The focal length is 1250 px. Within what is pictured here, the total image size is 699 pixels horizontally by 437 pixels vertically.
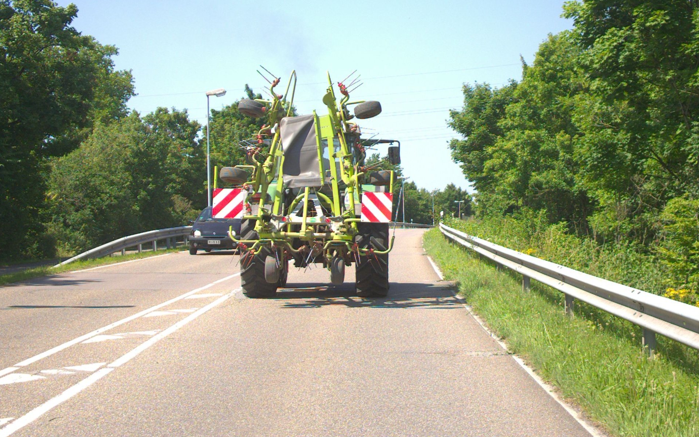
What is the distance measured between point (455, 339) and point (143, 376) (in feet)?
13.8

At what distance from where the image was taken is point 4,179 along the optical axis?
3856 cm

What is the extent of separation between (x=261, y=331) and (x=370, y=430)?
6.29m

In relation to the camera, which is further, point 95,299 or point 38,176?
point 38,176

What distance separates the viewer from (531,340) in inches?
489

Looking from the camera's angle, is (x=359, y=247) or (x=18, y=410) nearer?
(x=18, y=410)

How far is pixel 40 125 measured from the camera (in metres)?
38.7

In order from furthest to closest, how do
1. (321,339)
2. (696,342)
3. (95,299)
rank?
(95,299) → (321,339) → (696,342)

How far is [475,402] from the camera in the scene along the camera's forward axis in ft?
31.1

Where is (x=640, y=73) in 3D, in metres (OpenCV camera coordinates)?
(5.24, -2.60, 22.60)

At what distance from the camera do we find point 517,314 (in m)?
14.7

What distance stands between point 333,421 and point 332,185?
10.9m

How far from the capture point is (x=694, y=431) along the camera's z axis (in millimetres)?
7365

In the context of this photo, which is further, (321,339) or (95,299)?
(95,299)

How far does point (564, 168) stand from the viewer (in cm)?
4784

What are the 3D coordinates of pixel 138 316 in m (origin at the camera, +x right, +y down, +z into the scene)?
(-2.74, 1.25, 16.26)

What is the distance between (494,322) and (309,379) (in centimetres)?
526

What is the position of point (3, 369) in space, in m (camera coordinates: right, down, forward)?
(-3.08, 1.34, 11.17)

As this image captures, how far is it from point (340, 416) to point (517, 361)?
11.0 ft

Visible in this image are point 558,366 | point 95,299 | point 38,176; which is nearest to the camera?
point 558,366

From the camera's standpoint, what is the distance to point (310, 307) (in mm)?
17636

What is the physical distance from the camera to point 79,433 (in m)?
8.17

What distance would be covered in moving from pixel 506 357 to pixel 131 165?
4585cm
